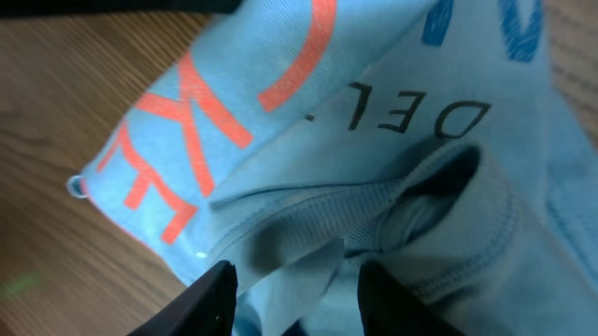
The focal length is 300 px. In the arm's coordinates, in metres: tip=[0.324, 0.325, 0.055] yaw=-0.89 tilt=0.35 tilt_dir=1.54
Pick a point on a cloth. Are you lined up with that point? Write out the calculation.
Cloth: at (290, 138)
Going straight down, the gripper lands at: (328, 215)
Gap right in the picture ≈ -0.009 m
Gap up in the picture ≈ 0.041 m
Picture right, in the arm's axes = (cos(yaw), sin(yaw)) = (cos(-0.89), sin(-0.89)) = (0.629, -0.777)
Picture up, in the arm's axes = (-sin(yaw), cos(yaw)) = (0.777, 0.629)
Move = gap right × picture right + gap up × picture up = -0.009 × (0.629, -0.777) + 0.041 × (0.777, 0.629) = (0.026, 0.033) m
Target = tip + move = (0.324, 0.325) + (0.026, 0.033) = (0.350, 0.358) m
Length of the move = √(0.026² + 0.033²) = 0.042 m
Lined up (within 0.02 m)? 0.042 ≥ 0.02, so no
